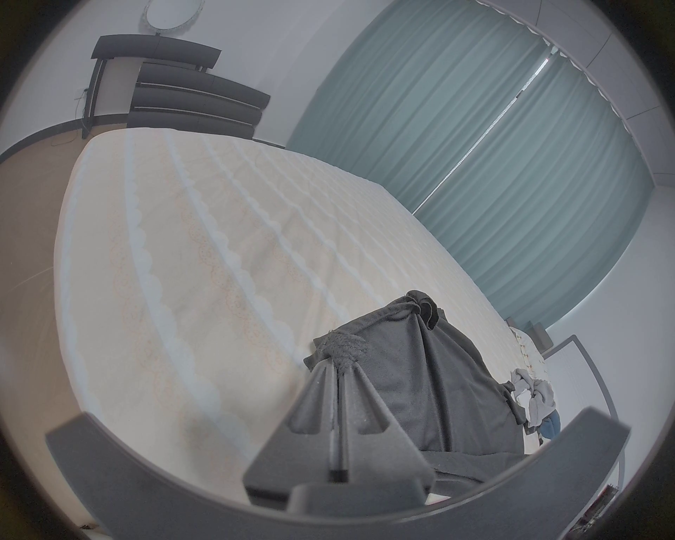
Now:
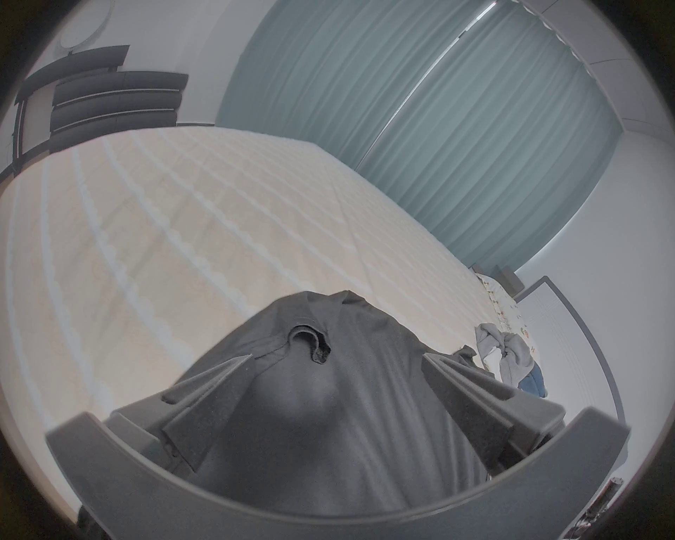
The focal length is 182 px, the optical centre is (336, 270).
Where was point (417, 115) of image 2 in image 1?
[472, 173]
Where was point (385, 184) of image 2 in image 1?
[437, 232]
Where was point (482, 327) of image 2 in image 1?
[517, 372]
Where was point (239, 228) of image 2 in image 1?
[377, 264]
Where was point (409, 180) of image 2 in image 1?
[459, 232]
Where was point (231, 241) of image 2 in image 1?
[377, 274]
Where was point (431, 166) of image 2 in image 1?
[480, 221]
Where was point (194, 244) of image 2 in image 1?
[358, 271]
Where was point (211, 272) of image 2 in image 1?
[376, 296]
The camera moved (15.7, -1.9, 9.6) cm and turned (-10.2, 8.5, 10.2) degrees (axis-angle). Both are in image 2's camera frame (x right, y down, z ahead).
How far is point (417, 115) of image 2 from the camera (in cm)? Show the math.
Match in image 1: (472, 173)
Lens distortion: too large to triangulate
Estimated depth ≈ 97.0 cm
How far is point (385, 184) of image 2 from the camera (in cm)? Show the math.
Match in image 1: (437, 232)
Lens distortion: too large to triangulate
Estimated depth ≈ 129.9 cm
